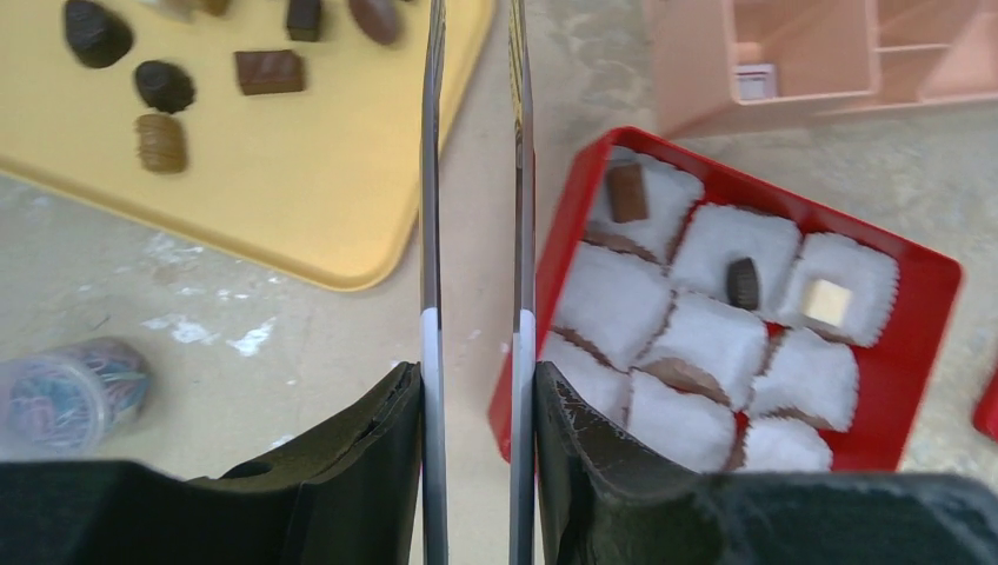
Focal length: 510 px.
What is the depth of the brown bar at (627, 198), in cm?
32.1
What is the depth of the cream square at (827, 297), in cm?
35.3
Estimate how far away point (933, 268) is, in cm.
32.3
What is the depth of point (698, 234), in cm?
33.8
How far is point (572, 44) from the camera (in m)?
0.33
